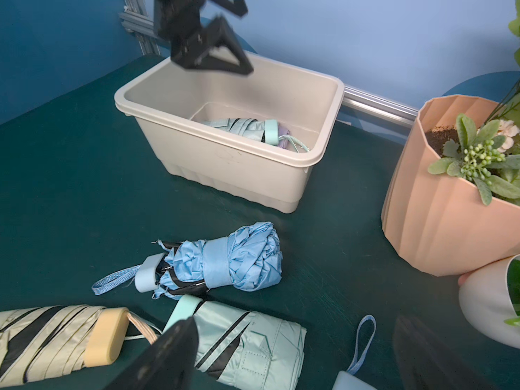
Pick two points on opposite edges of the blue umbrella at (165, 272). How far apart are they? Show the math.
Physical size ≈ 25.4 cm
Endpoints: (92, 286), (280, 252)
Size in the image = √((280 − 92)² + (286 − 252)²) = 191 px
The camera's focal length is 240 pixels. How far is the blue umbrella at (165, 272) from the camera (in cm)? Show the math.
Depth = focal length × physical size / size in the image = 240 × 25.4 / 191 = 31.9 cm
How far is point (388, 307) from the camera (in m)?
0.340
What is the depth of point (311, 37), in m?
0.490
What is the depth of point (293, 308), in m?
0.326
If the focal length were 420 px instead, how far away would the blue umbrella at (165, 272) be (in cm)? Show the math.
Depth = focal length × physical size / size in the image = 420 × 25.4 / 191 = 55.9 cm
